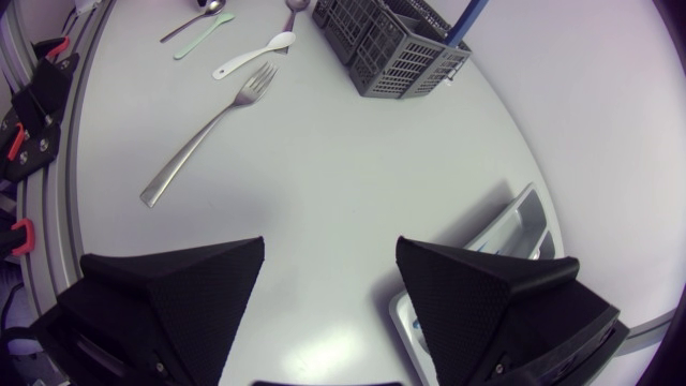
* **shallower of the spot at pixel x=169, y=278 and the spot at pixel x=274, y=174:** The spot at pixel x=169, y=278.
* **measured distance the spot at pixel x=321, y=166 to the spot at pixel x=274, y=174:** 4.9 cm.
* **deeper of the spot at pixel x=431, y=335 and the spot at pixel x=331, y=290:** The spot at pixel x=331, y=290.
